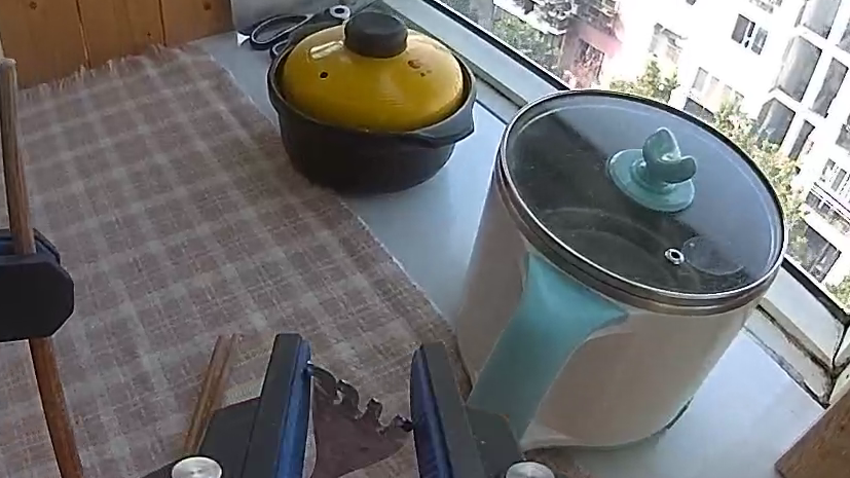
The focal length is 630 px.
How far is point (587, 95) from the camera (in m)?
0.365
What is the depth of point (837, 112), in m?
0.361
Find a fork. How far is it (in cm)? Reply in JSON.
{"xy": [360, 437], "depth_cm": 14.2}
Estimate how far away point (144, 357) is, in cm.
38.5
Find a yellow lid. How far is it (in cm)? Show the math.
Position in the image: (377, 75)
Opposite edges: (286, 56), (465, 84)
Size in the image = sqrt((465 - 286)**2 + (84 - 56)**2) = 181 px
Real size ~ 14.5 cm
Depth = focal length * real size / size in the image = 630 * 14.5 / 181 = 50.5 cm
